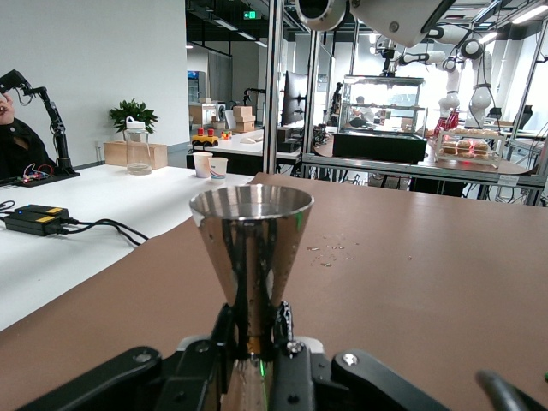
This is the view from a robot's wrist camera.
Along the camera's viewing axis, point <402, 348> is 41.9 cm out.
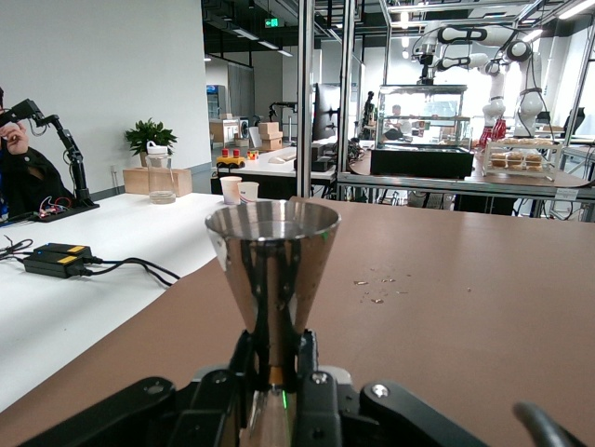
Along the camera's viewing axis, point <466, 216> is 111.9 cm out.
